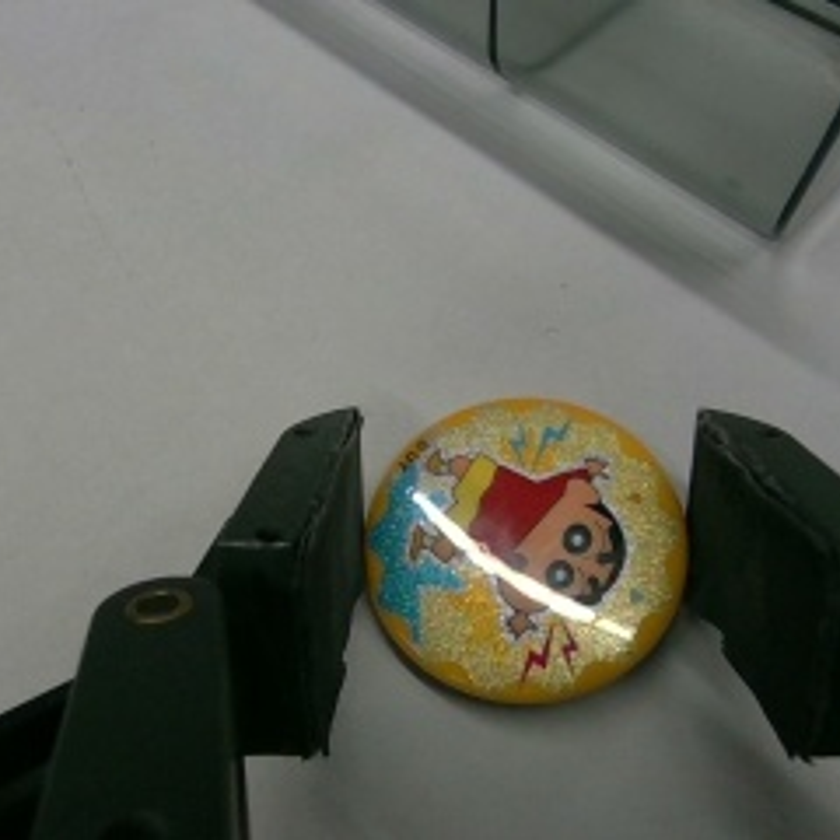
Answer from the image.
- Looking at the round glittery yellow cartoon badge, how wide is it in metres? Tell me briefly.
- The round glittery yellow cartoon badge has a width of 0.037 metres.
